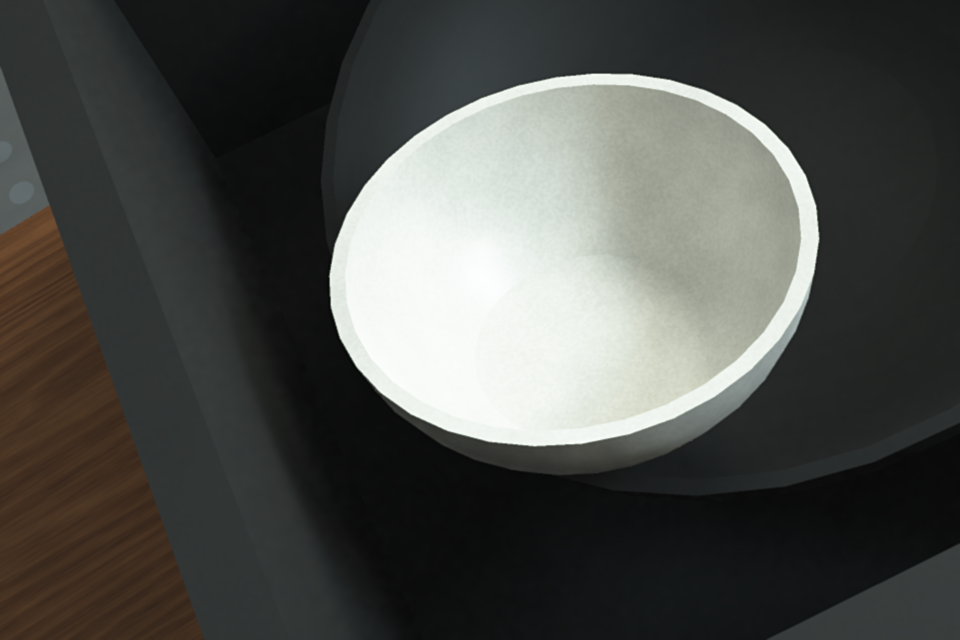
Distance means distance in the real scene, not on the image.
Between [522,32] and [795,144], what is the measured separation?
0.07 meters

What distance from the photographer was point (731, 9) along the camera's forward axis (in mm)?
371

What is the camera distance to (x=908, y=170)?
0.34 meters

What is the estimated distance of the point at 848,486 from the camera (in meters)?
0.38

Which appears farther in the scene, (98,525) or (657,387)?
(98,525)

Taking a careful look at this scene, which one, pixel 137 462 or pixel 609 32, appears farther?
pixel 137 462

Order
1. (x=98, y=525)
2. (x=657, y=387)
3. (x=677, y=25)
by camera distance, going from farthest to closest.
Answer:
(x=98, y=525) > (x=677, y=25) > (x=657, y=387)

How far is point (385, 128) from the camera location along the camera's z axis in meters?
0.36

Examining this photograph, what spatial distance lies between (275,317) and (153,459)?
7.03 inches

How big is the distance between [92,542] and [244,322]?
0.11 m

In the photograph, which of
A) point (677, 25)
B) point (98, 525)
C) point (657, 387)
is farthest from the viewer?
point (98, 525)

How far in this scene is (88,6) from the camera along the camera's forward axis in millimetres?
334

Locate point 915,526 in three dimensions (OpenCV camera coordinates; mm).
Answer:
(105, 50, 373)

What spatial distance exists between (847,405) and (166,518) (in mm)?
147

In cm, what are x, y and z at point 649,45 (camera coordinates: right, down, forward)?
(4.1, -6.7, 37.5)

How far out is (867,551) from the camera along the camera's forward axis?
1.222 ft

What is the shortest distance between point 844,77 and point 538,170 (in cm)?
8.3

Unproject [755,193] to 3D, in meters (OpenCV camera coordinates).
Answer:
(0.053, -0.024, 0.296)

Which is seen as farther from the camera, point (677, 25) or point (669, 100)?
point (677, 25)

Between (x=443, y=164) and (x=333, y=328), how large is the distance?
125 millimetres

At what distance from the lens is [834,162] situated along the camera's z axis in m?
0.34

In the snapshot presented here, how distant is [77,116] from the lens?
0.26 m

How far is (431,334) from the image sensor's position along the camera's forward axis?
1.003 ft
